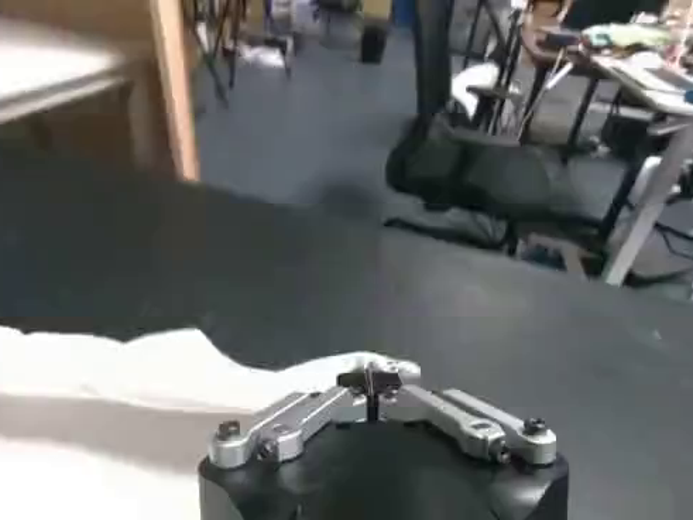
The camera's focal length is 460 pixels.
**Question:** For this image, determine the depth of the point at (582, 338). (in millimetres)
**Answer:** about 386 mm

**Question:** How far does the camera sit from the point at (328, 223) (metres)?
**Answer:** about 0.499 m

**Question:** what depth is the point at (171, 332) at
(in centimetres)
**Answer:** about 34.1 cm

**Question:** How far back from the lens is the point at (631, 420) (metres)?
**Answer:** about 0.320 m

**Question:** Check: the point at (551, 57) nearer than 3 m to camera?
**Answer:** yes

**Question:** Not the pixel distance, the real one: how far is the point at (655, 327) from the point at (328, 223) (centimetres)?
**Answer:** about 32.6 cm

